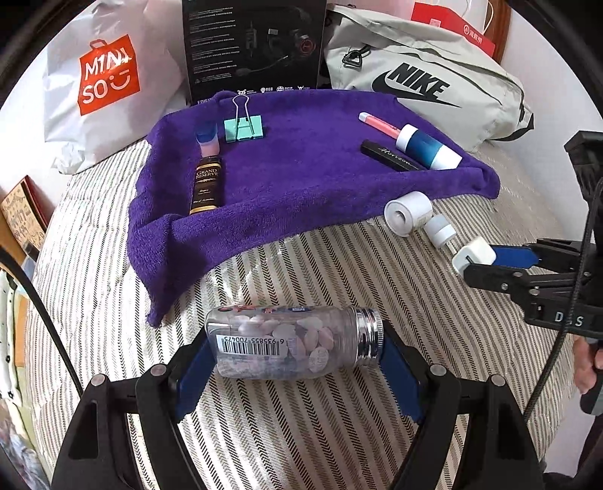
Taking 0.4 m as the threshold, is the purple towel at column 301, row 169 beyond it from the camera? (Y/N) N
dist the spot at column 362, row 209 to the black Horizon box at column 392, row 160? Around 0.090 m
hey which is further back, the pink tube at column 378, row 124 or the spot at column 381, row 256 The pink tube at column 378, row 124
